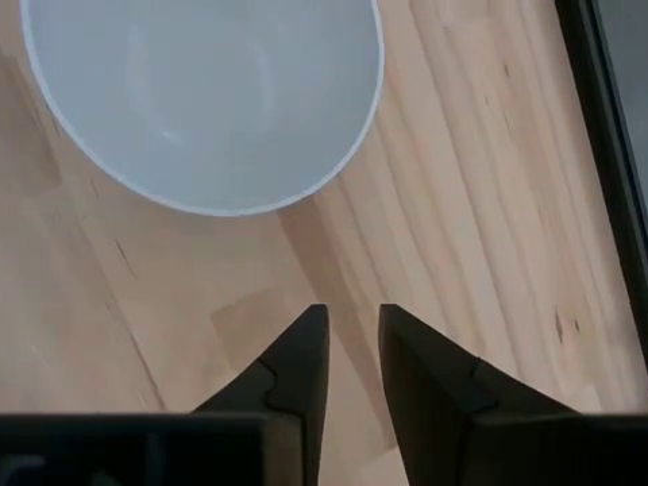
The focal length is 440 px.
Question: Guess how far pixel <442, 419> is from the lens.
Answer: About 6.5cm from the camera.

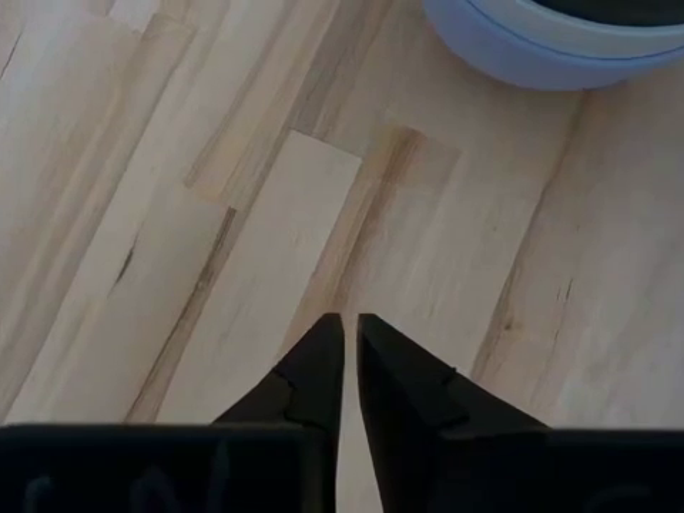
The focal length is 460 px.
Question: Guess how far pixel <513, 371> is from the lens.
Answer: About 23.8cm from the camera.

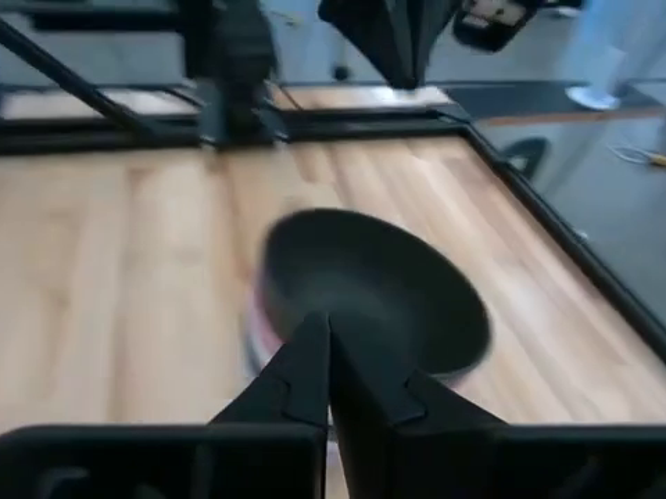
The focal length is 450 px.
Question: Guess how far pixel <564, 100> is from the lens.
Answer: About 317.2cm from the camera.

